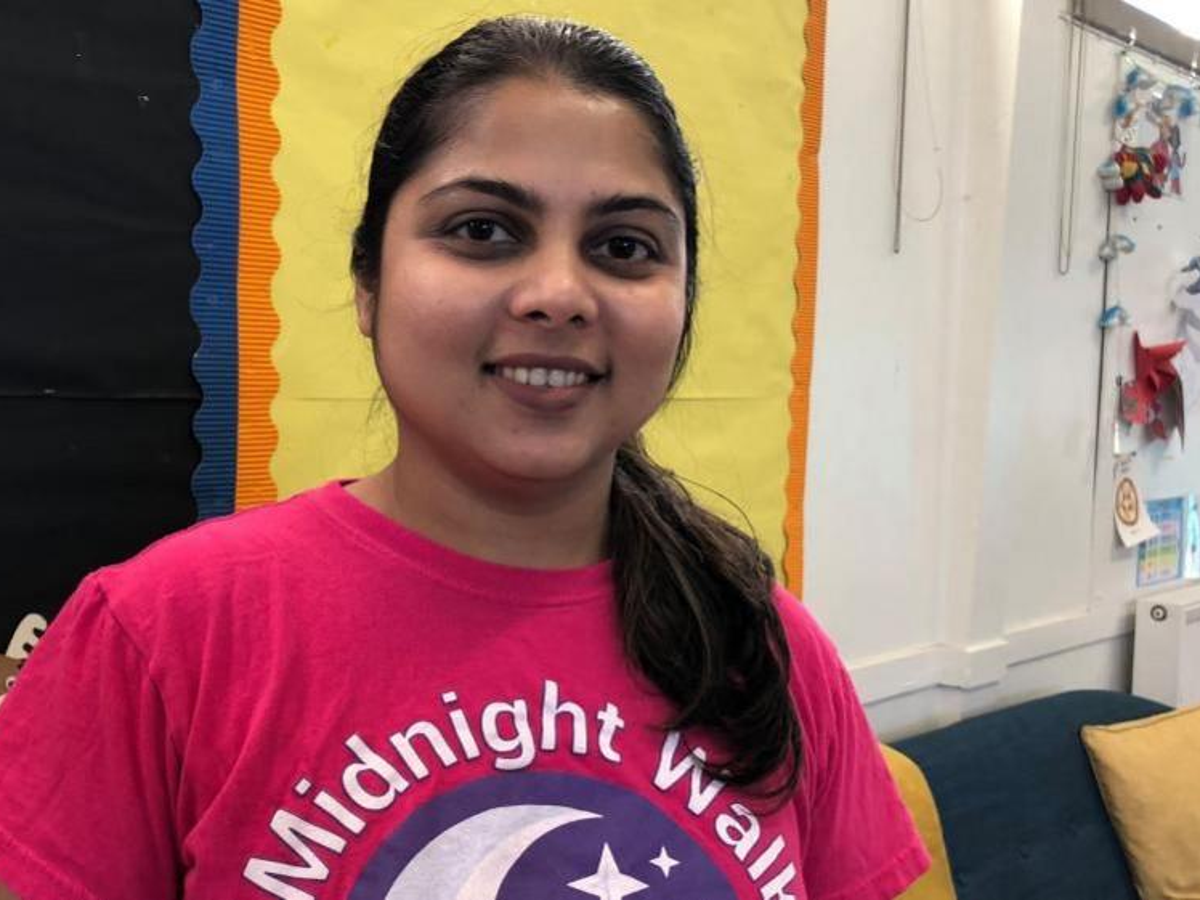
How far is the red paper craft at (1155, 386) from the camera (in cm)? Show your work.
Edge pixels: (1151, 344), (1150, 440)
Real span ≈ 22.7 cm
Span in the image = sqrt((1151 - 1150)^2 + (440 - 344)^2) = 96 px
Focal length ≈ 1060 px
Depth = focal length * real span / span in the image = 1060 * 22.7 / 96 = 250.6 cm
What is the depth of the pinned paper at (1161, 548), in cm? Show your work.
Edge pixels: (1163, 498), (1158, 585)
Real span ≈ 22.2 cm
Span in the image = sqrt((1163 - 1158)^2 + (585 - 498)^2) = 87 px
Depth = focal length * real span / span in the image = 1060 * 22.2 / 87 = 270.5 cm
